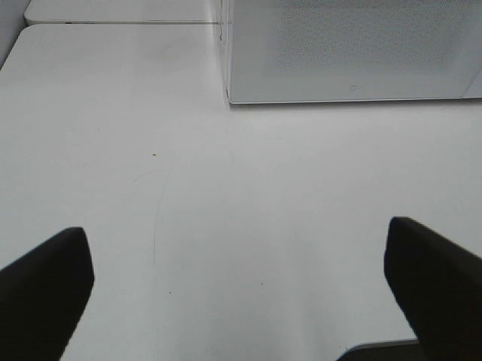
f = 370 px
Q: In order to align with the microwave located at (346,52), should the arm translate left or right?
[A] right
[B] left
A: A
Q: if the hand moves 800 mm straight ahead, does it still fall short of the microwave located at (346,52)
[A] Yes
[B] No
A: B
